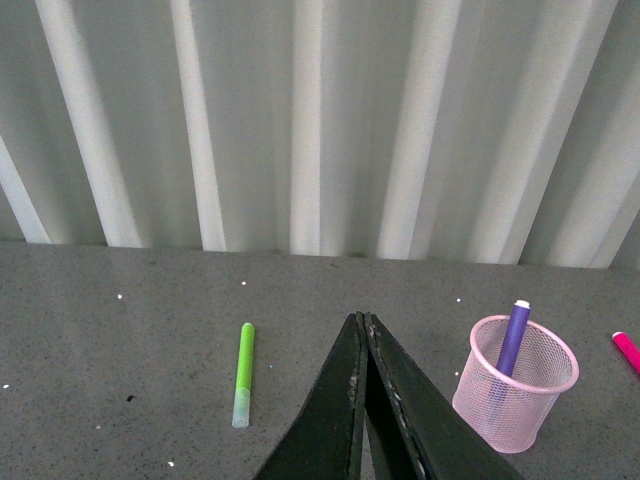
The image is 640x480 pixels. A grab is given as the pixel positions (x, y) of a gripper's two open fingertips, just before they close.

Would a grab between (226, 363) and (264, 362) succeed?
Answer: Yes

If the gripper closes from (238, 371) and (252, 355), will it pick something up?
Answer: No

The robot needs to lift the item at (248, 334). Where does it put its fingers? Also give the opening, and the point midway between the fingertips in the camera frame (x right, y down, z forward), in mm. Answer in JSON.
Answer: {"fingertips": [[228, 373], [261, 371]], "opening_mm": 36, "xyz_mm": [-82, 139, 438]}

